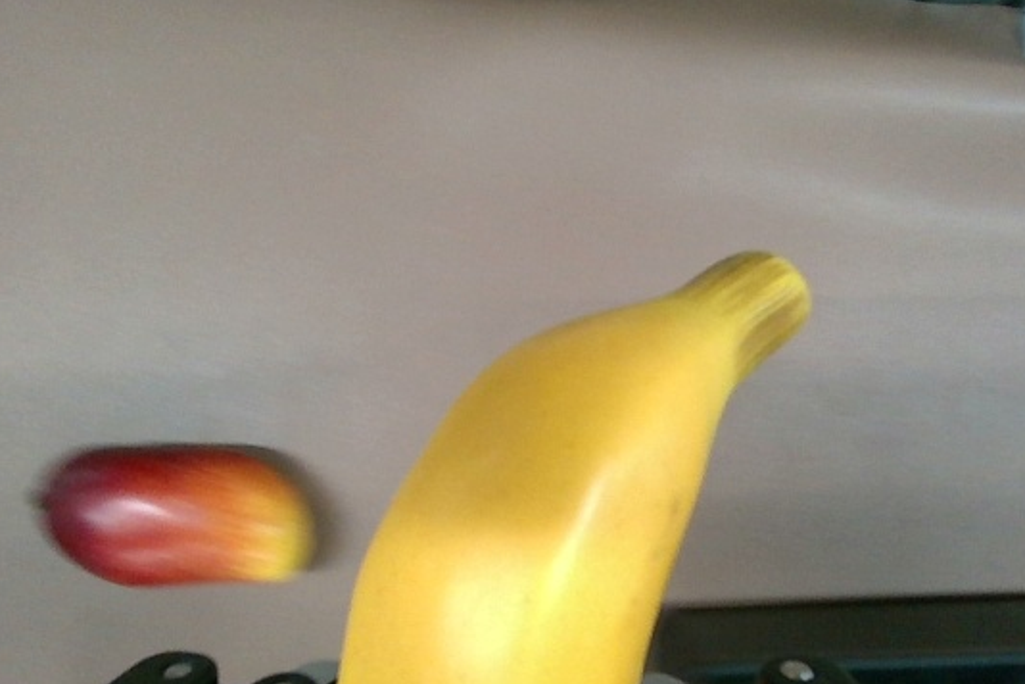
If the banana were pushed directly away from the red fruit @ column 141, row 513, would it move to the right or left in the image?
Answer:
right
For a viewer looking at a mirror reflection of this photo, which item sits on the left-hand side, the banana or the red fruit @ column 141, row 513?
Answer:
the banana
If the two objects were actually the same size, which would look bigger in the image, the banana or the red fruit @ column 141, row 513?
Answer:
the banana
